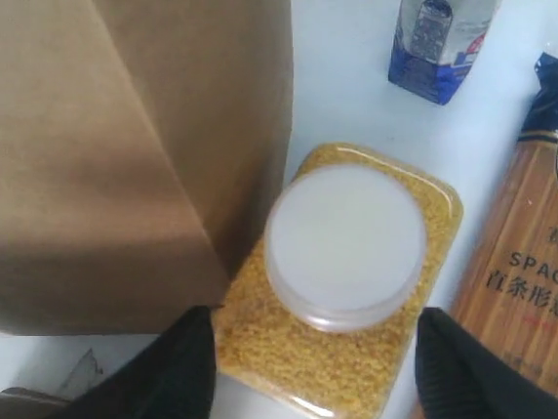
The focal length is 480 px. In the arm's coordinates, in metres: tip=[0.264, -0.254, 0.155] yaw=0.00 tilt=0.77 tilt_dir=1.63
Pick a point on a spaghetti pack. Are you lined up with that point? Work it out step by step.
Spaghetti pack: at (556, 274)
Spot straight below the gripper: (319, 345)
Gap right in the picture ≈ 0.113 m
Gap up in the picture ≈ 0.049 m
Picture right, in the arm's axes = (cos(yaw), sin(yaw)) = (cos(0.00), sin(0.00)) = (1.000, 0.000)
Picture up, in the arm's axes = (-sin(yaw), cos(yaw)) = (0.000, 1.000)
Move = gap right × picture right + gap up × picture up = 0.113 × (1.000, 0.000) + 0.049 × (0.000, 1.000) = (0.113, 0.049) m
New position = tip + move = (0.264, -0.254) + (0.113, 0.049) = (0.377, -0.205) m
Distance to move = √(0.113² + 0.049²) = 0.123 m
Lined up (within 0.02 m)? 0.123 ≥ 0.02, so no
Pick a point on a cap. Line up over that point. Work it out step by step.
Cap: at (346, 245)
Spot straight below the gripper: (319, 345)
Gap right in the picture ≈ 0.008 m
Gap up in the picture ≈ 0.021 m
Picture right, in the arm's axes = (cos(yaw), sin(yaw)) = (cos(0.00), sin(0.00)) = (1.000, 0.000)
Picture up, in the arm's axes = (-sin(yaw), cos(yaw)) = (0.000, 1.000)
Move = gap right × picture right + gap up × picture up = 0.008 × (1.000, 0.000) + 0.021 × (0.000, 1.000) = (0.008, 0.021) m
New position = tip + move = (0.264, -0.254) + (0.008, 0.021) = (0.272, -0.233) m
Distance to move = √(0.008² + 0.021²) = 0.022 m
Lined up before the move (within 0.02 m)? 0.022 ≥ 0.02, so no
